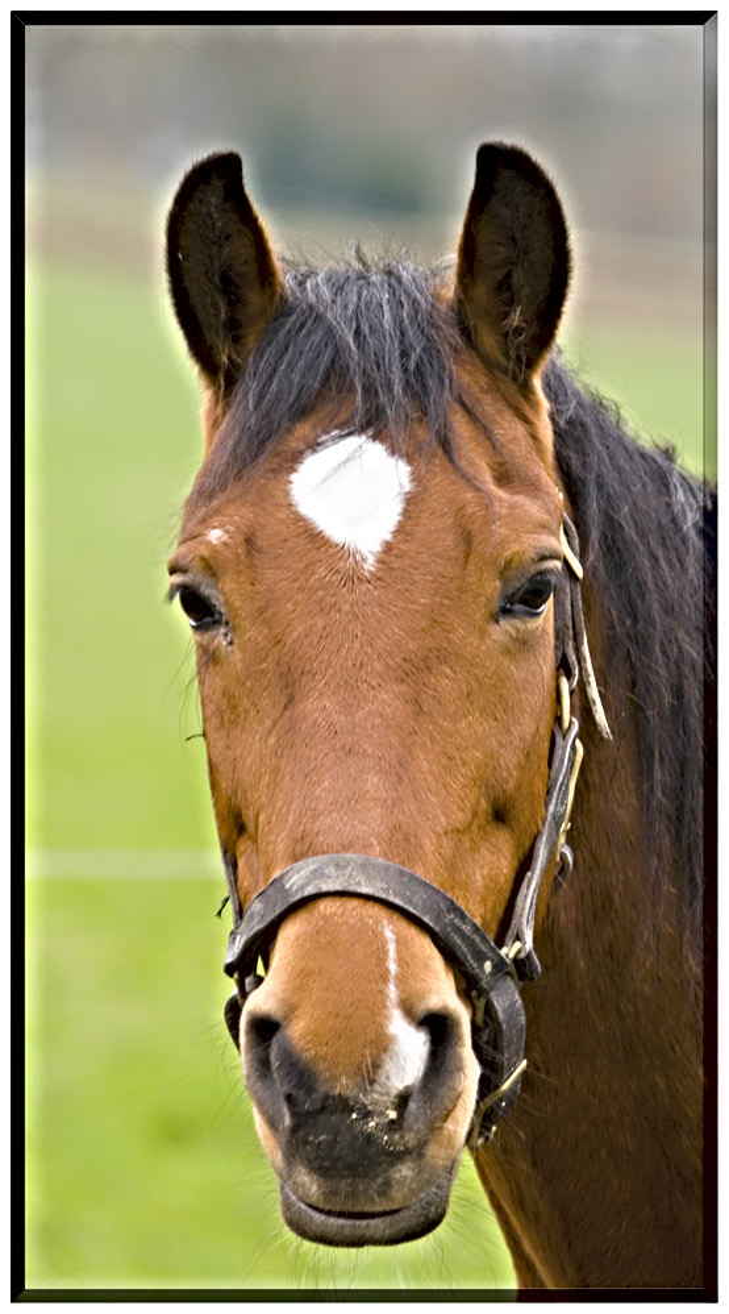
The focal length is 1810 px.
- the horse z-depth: 106.9 centimeters.
